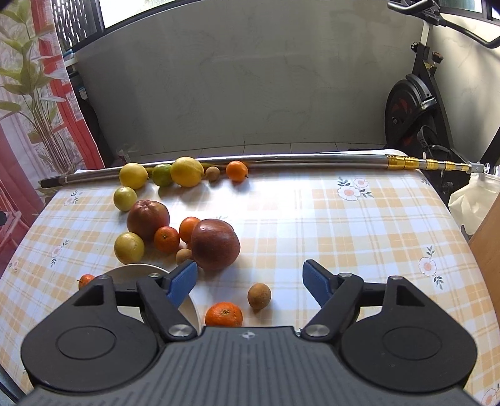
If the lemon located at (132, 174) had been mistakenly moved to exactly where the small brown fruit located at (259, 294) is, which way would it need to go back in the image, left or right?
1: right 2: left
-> 2
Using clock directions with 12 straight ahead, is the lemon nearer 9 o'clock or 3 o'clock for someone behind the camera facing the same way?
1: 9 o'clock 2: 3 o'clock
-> 1
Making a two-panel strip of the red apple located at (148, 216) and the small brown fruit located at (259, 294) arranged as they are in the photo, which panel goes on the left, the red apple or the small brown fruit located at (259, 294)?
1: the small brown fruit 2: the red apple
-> 2
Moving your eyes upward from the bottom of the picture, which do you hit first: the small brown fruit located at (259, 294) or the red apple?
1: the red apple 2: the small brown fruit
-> 2
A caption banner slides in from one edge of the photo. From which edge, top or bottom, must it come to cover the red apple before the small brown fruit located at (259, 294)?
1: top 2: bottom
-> 1
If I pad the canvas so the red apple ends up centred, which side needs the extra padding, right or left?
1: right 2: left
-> 2
